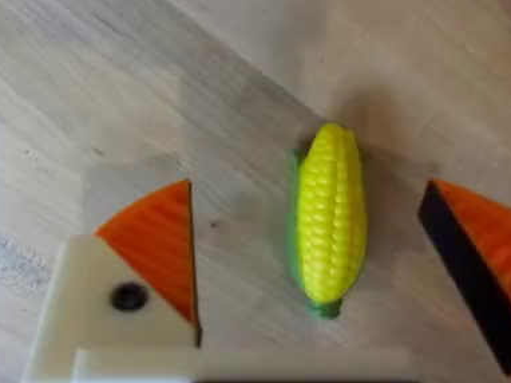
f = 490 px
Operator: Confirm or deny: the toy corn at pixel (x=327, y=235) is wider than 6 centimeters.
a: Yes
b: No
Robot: b
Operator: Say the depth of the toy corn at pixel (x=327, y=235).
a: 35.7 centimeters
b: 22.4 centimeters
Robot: b
